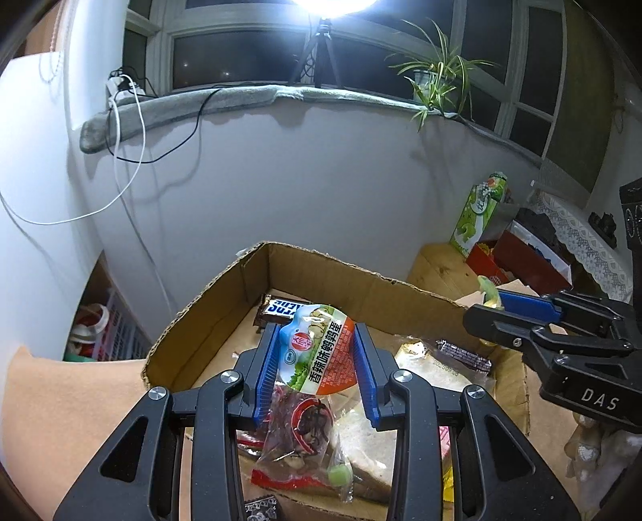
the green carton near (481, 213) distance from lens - 66.5 centimetres
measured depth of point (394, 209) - 65.0 centimetres
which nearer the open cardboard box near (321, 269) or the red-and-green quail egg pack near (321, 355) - the red-and-green quail egg pack
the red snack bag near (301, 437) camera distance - 10.4 centimetres
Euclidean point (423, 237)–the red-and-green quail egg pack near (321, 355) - 76.6 centimetres
